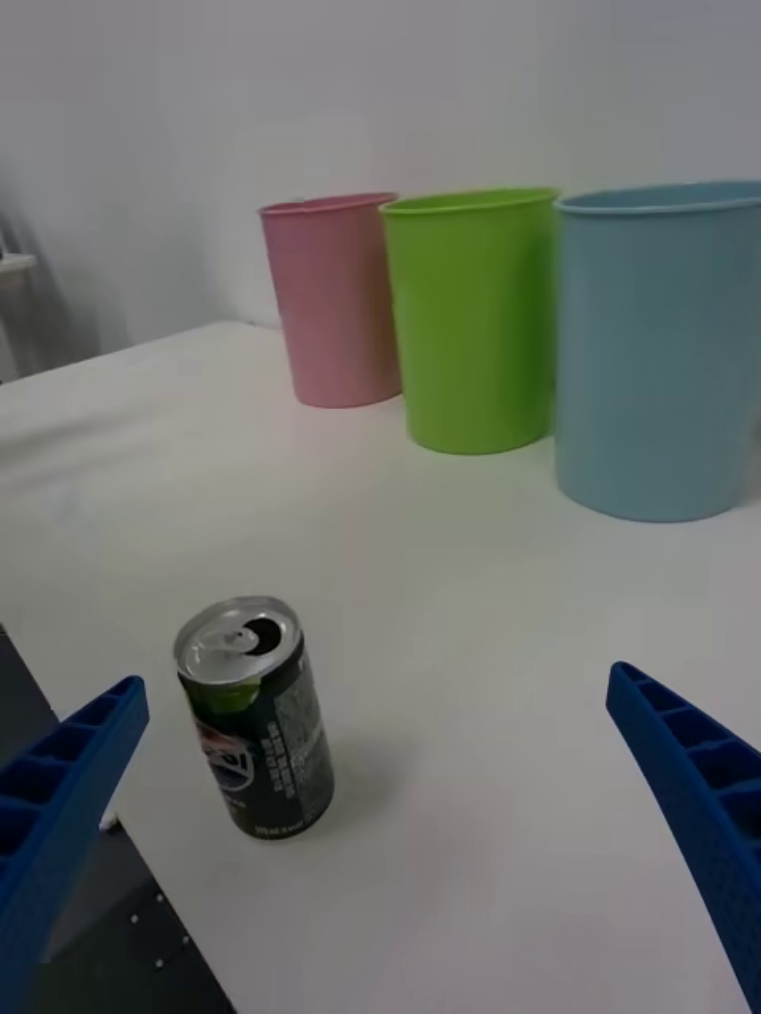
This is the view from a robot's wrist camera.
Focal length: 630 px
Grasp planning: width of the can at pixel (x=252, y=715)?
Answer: 5.2 cm
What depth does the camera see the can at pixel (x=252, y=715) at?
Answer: 24.1 cm
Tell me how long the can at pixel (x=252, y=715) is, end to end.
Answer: 11.2 cm
